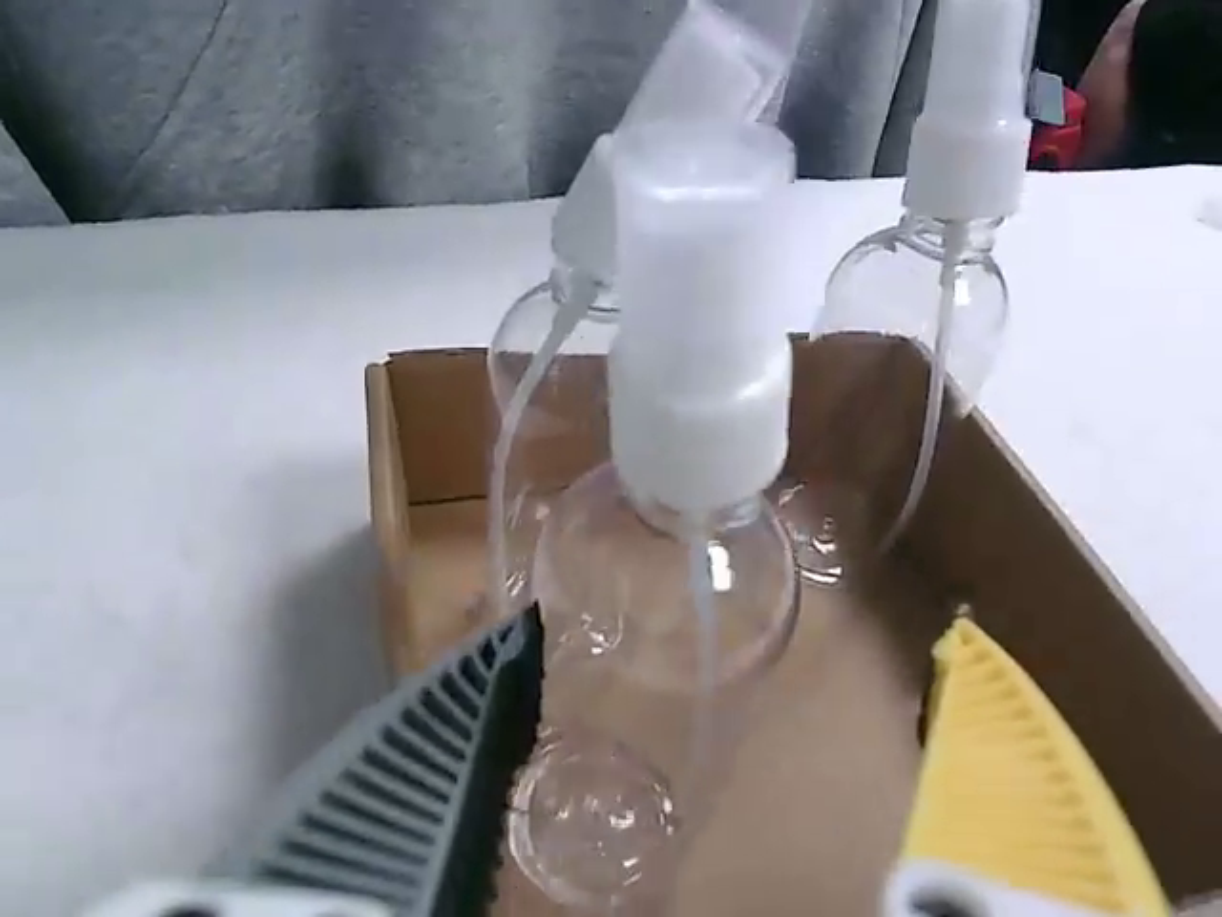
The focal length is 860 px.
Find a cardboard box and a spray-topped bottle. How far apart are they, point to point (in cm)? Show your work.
Cardboard box: pixel (799, 839), depth ≈ 19.1 cm
Spray-topped bottle: pixel (923, 281), depth ≈ 18.7 cm
Offset in the image plane ≈ 12.5 cm
Depth offset = 19.1 − 18.7 = 0.4 cm
Distance = √(offset in the image plane² + depth offset²) = √(12.5² + 0.4²) = 12.5 cm
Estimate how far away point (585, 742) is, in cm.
19.8
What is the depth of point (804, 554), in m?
0.249
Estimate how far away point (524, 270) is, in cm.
34.2
